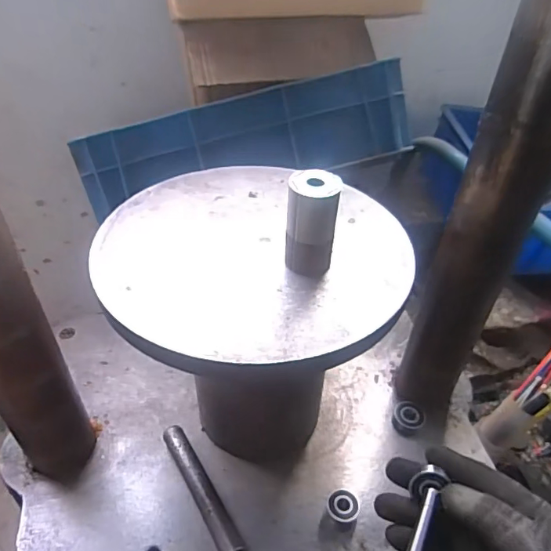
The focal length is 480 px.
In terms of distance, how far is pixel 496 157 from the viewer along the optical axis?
1.153ft

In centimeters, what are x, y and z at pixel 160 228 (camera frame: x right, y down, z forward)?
(-10.0, -3.9, 42.7)

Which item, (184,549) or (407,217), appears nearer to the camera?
(184,549)

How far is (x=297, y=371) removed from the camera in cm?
46.6

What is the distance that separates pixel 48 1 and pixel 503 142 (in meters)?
0.68

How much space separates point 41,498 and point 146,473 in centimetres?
9.4

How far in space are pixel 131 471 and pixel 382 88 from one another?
525mm

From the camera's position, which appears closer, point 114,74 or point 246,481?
point 246,481

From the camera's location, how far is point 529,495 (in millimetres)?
306

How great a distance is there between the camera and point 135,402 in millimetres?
520

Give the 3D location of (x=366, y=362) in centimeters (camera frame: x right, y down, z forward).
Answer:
(11.1, 10.7, 57.5)

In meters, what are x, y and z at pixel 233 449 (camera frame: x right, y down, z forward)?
(-0.042, 0.176, 0.471)

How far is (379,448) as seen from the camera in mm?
486

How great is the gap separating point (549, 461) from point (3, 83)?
36.39 inches

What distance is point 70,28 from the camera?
2.492 feet

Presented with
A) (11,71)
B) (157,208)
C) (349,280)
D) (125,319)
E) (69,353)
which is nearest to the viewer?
(125,319)

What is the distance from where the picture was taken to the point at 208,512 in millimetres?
412

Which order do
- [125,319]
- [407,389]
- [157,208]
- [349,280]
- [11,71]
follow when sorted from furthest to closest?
[11,71], [407,389], [157,208], [349,280], [125,319]

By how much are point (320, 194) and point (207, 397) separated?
24.1 centimetres

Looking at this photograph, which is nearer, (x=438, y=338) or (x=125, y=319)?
(x=125, y=319)

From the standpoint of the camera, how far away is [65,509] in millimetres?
428

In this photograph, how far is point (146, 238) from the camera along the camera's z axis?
1.358 feet

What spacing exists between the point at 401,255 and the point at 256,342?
0.15 metres
